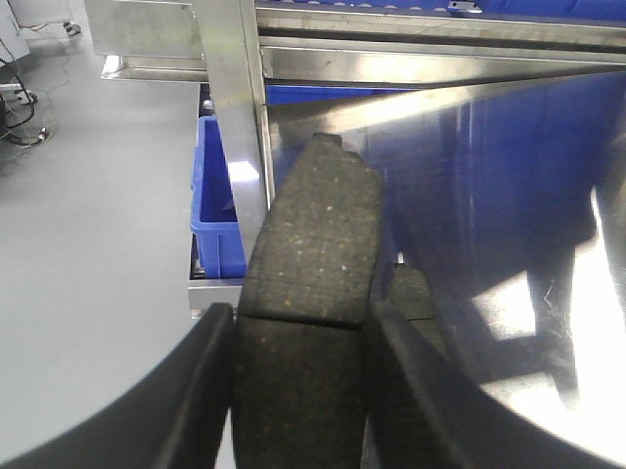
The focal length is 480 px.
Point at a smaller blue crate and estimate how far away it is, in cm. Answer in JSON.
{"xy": [209, 243], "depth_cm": 87.8}
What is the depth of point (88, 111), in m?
2.01
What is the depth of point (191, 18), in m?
0.55
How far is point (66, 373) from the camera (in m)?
1.20
